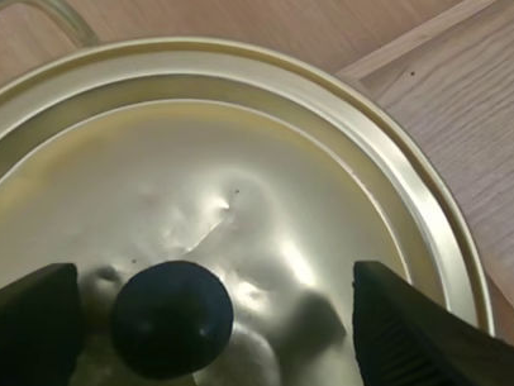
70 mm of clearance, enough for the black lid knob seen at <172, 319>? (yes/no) yes
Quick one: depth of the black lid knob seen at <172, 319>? 0.119 m
